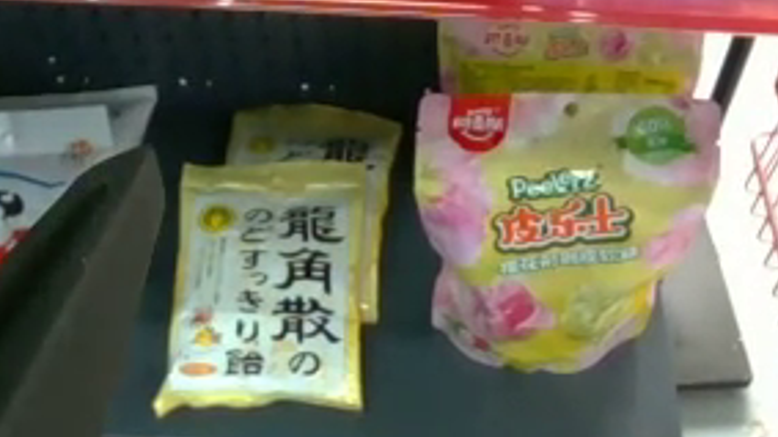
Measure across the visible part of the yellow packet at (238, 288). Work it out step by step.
Physical span ~ 12.2 cm
Opposite edges: (176, 287), (354, 290)
Span in the image = sqrt((354 - 176)**2 + (290 - 287)**2) = 178 px
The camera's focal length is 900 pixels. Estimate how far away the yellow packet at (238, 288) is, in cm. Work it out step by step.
Distance = focal length * physical span / span in the image = 900 * 12.2 / 178 = 61.7 cm
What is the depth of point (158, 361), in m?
0.602
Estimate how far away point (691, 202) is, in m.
0.522
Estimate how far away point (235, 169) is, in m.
0.671
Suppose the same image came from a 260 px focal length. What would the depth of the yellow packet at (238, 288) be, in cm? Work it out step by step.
Distance = focal length * physical span / span in the image = 260 * 12.2 / 178 = 17.8 cm
